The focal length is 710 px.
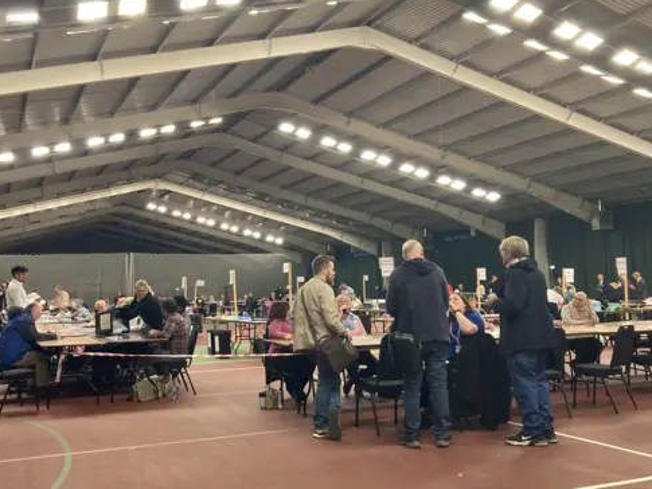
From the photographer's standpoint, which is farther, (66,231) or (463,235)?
(66,231)

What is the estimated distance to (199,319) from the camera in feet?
43.3

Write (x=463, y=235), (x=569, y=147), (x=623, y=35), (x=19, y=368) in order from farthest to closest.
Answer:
(x=463, y=235), (x=569, y=147), (x=623, y=35), (x=19, y=368)

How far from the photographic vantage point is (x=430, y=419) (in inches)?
240

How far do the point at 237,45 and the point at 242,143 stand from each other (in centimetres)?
894

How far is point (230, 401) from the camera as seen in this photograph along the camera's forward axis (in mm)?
7838

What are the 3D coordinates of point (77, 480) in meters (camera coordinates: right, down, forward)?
(-1.61, 1.52, 4.54)

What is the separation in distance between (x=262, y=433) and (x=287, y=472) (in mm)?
1359

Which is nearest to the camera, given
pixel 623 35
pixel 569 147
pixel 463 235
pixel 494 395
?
pixel 494 395

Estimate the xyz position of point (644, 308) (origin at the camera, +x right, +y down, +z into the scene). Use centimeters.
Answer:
(644, 129, 1464)

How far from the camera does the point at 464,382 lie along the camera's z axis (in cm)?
602

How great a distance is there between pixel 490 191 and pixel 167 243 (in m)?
24.3

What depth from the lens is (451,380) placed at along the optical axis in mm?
6093

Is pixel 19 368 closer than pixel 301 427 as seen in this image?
No

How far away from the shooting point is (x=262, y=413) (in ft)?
23.0

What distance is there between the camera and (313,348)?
5699 mm

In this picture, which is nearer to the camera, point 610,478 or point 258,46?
point 610,478

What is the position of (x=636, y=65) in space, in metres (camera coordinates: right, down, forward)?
(5.18, -3.00, 12.06)

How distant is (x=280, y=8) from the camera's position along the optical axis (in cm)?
988

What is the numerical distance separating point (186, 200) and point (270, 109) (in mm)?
14745

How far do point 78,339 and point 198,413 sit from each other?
171 centimetres

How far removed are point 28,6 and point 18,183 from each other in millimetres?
14763

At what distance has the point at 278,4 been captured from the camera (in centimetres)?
981
